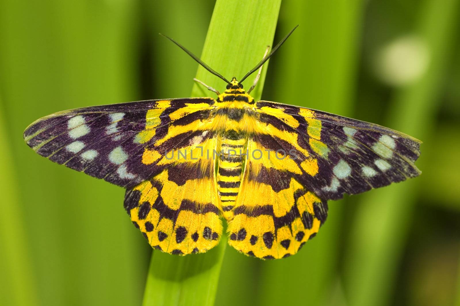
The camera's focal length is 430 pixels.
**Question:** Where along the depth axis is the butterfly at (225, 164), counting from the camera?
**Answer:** Estimated at 8.7 centimeters.

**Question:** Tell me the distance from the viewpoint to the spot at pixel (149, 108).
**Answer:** 8.4 centimeters.

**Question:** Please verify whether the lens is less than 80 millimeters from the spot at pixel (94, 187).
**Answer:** nope

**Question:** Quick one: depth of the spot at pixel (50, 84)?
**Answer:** About 9.6 centimeters.

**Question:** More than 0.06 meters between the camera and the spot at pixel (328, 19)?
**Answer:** yep

